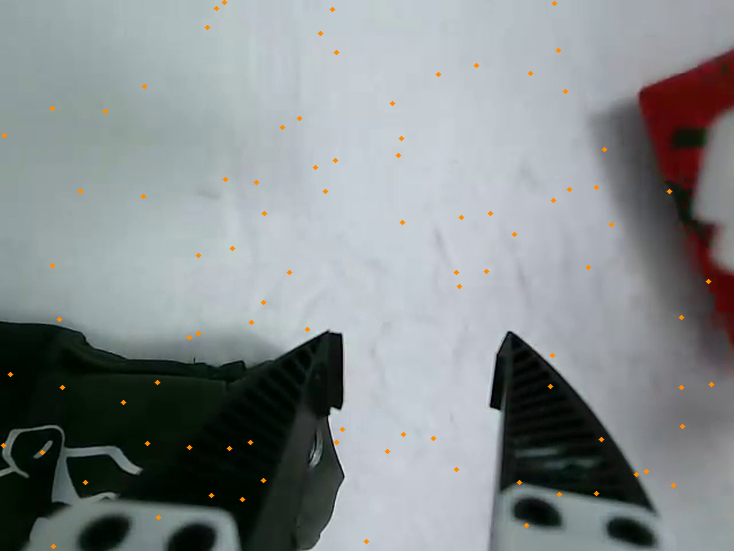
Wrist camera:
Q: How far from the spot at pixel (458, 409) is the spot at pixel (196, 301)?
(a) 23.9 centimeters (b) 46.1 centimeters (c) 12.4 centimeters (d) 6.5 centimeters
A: c
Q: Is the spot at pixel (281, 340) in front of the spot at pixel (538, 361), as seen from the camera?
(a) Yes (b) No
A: b
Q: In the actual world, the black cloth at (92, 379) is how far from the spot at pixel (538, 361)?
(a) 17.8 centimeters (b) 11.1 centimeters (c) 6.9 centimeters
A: a
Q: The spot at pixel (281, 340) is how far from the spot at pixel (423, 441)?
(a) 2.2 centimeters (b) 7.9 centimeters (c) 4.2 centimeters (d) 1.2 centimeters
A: b
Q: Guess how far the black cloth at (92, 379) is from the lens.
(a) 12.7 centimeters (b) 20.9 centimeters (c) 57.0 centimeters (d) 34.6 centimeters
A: b
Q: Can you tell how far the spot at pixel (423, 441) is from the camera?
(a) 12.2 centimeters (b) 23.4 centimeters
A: b
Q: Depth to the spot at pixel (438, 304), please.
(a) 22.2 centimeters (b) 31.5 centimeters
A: a
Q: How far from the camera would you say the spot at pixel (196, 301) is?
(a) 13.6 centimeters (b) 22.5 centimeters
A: b
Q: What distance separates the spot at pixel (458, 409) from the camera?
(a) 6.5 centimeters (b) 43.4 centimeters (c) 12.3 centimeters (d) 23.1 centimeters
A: d
